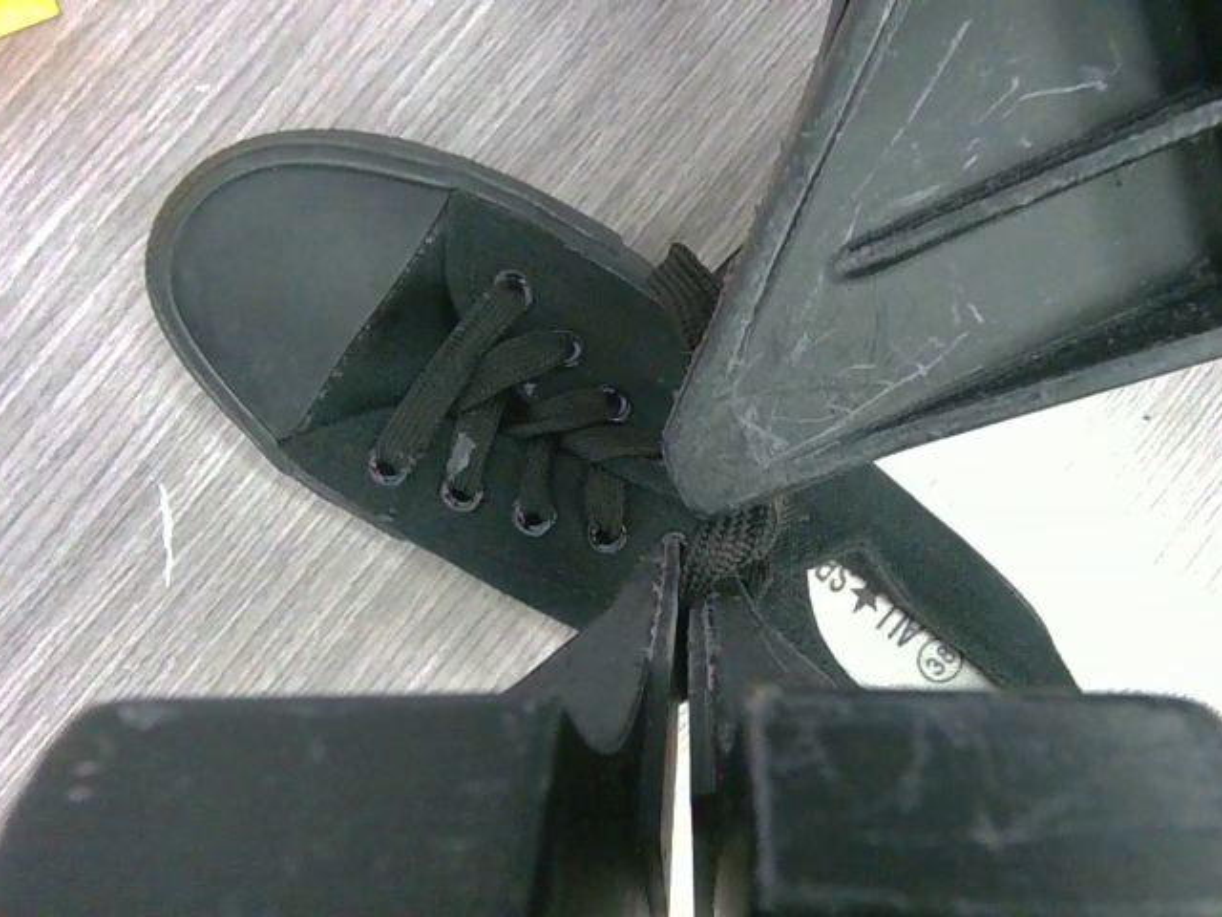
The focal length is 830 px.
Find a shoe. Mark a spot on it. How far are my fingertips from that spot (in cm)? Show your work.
Where the fingertips would meet: at (677, 563), depth ~ 14.9 cm
Shoe: at (434, 335), depth ~ 17.6 cm
Forward = object depth - fingertip depth = 17.6 - 14.9 = 2.7 cm
Right of the fingertips ~ -5.3 cm
Down from the fingertips ~ -4.5 cm
Straight-line distance = sqrt(forward**2 + right**2 + down**2) = sqrt(2.7**2 + (-5.3)**2 + (-4.5)**2) = 7.5 cm
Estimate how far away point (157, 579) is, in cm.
21.2
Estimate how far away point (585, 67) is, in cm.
21.8
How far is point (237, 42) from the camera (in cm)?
20.5
